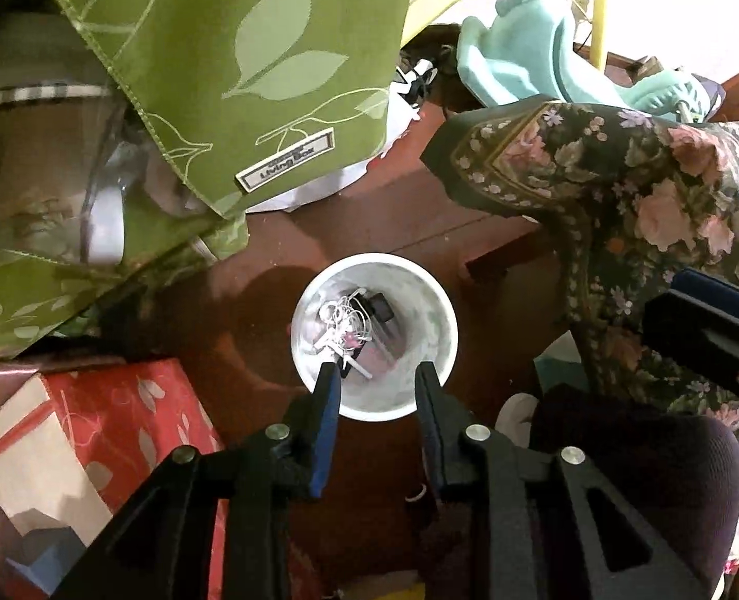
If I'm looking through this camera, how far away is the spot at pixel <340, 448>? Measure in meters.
0.520 m
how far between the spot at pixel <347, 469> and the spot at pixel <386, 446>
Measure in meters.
0.085 m
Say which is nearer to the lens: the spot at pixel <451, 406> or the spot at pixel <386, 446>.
the spot at pixel <451, 406>
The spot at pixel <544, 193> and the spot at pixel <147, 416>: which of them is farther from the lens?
the spot at pixel <147, 416>
